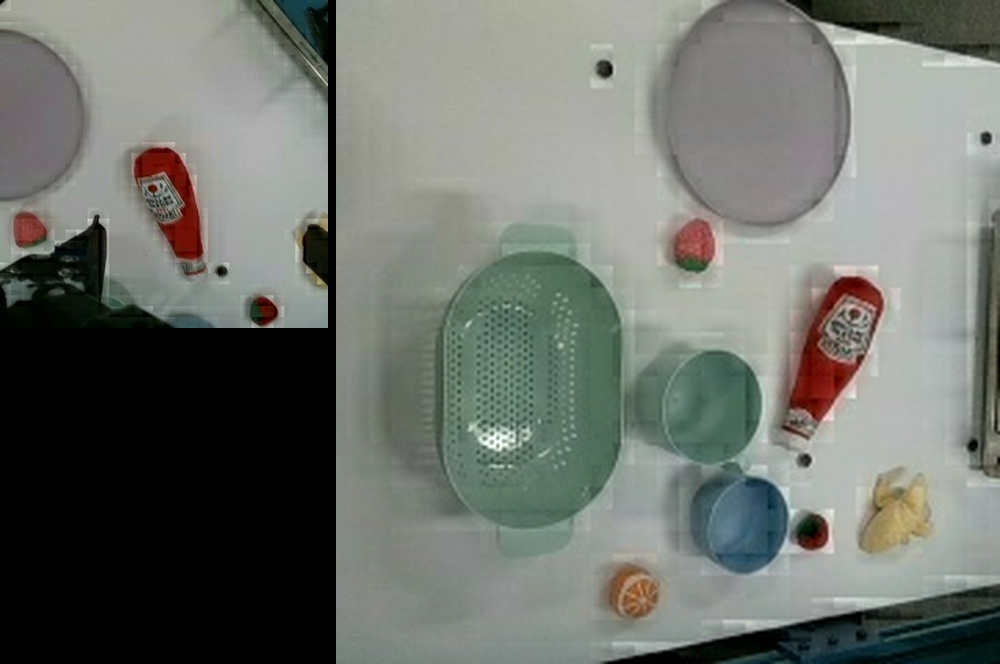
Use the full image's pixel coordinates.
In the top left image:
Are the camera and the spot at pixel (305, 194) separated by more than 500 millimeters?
Yes.
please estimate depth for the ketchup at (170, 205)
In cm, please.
56.1 centimeters from the camera.
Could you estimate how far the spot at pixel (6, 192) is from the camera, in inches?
Its depth is about 21.1 inches.
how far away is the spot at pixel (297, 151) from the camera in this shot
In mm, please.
623 millimeters.
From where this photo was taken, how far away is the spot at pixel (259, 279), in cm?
That's 61.1 centimeters.
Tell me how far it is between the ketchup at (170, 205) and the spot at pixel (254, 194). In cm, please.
The distance is about 13.1 centimeters.
